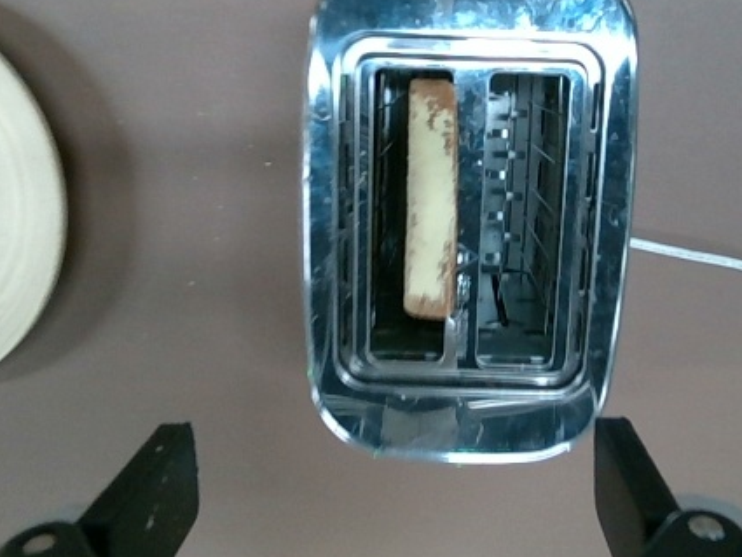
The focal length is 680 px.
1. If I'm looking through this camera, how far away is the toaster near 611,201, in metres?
0.314m
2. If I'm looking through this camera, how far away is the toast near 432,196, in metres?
0.273m
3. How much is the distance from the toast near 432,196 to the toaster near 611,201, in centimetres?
9.2cm
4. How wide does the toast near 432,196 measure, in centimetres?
2.0cm
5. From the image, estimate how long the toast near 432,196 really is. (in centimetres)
10.3cm
